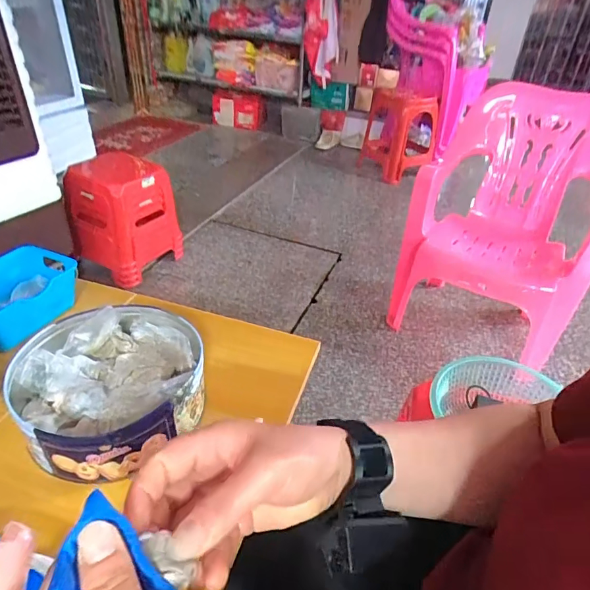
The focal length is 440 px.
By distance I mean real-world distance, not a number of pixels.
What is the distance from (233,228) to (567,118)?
1.142m

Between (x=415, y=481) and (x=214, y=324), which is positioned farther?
(x=214, y=324)

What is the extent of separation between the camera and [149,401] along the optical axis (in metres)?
0.457

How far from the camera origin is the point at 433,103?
83.08 inches

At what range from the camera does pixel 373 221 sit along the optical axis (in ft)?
6.078

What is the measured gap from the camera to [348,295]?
1447 millimetres

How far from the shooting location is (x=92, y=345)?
0.512 metres

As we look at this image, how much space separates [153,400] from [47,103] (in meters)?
1.804

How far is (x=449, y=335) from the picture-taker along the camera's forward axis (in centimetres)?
132.3

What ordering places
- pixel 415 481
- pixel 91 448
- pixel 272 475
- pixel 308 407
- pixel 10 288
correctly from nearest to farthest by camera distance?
pixel 272 475
pixel 415 481
pixel 91 448
pixel 10 288
pixel 308 407

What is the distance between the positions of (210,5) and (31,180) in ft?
6.019

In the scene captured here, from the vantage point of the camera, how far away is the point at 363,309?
1.408m

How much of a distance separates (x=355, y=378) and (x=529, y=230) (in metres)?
0.659

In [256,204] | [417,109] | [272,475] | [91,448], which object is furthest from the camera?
[417,109]

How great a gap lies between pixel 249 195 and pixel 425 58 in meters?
1.034

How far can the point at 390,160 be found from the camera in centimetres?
238.5

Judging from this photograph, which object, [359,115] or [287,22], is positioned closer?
[287,22]

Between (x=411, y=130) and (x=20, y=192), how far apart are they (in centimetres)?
173.5

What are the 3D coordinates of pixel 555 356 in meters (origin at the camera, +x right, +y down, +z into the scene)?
(0.753, 0.178, 1.266)

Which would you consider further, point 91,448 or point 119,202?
point 119,202

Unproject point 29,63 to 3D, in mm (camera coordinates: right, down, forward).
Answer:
(-997, -870, 1646)

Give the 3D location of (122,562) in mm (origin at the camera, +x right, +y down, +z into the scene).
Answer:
(-82, 127, 208)

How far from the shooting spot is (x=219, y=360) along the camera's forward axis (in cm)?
55.8
